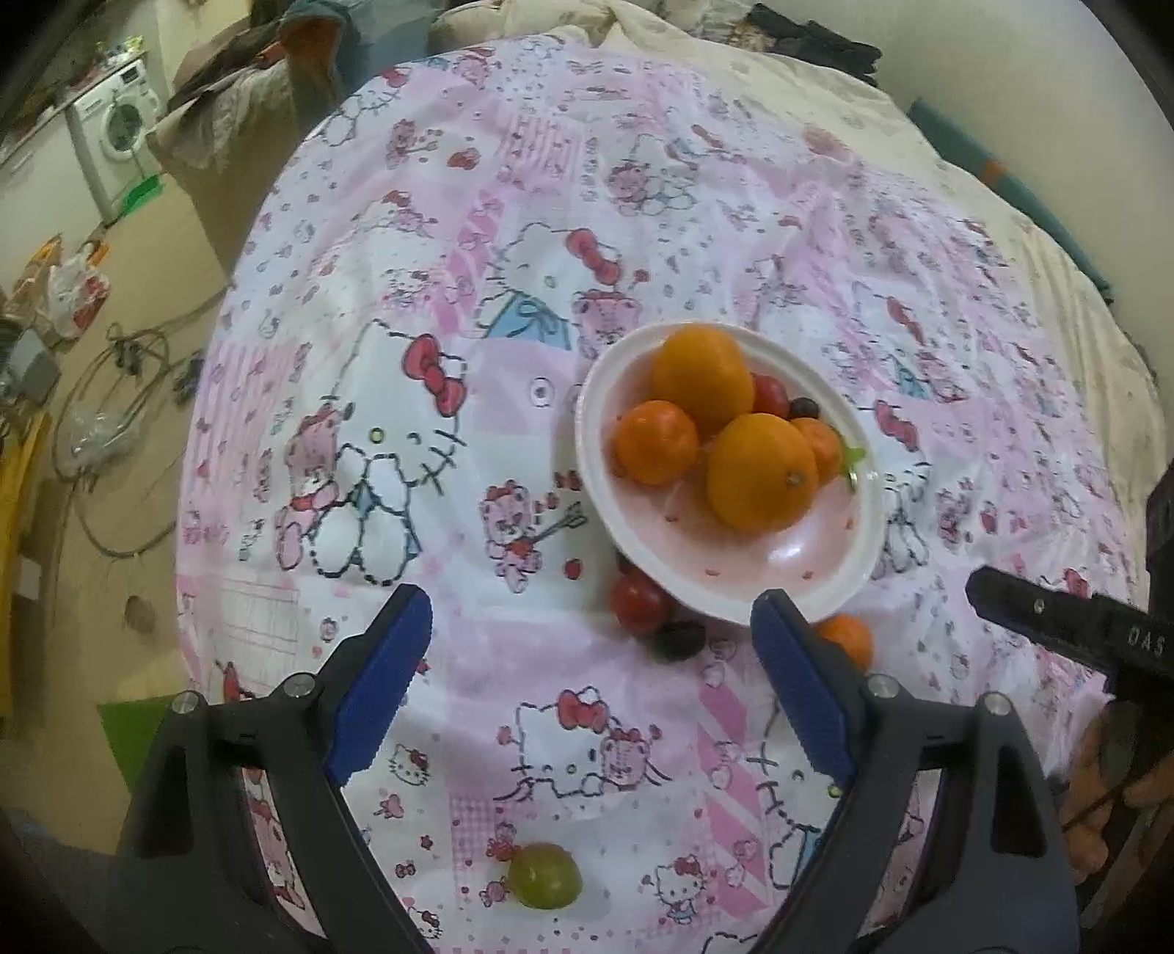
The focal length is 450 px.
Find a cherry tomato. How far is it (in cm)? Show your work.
Location: (642, 607)
Edge pixels: (615, 581), (660, 625)
Apparent size = √((660 - 615)² + (625 - 581)²) = 63 px
Real size ≈ 2.9 cm
Depth = focal length × real size / apparent size = 450 × 2.9 / 63 = 20.7 cm
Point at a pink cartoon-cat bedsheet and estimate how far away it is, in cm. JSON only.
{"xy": [491, 213], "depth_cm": 30.8}
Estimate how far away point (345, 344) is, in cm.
21.9
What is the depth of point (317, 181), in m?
0.25
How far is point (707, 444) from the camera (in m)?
0.24
